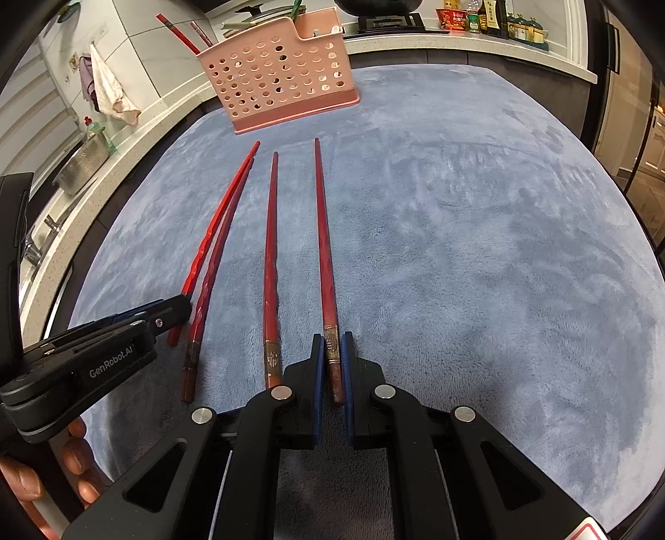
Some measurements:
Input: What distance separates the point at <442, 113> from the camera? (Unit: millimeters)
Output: Looks like 224 mm.
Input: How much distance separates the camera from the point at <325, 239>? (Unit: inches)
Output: The camera is 6.4 in from the point at <325, 239>.
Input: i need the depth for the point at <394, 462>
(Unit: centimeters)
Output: 5.0 cm, roughly.
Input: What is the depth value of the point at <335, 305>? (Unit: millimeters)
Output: Estimated at 136 mm.
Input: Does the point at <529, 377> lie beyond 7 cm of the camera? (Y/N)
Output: Y
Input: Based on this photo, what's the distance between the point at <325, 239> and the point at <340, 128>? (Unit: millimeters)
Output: The distance is about 161 mm.
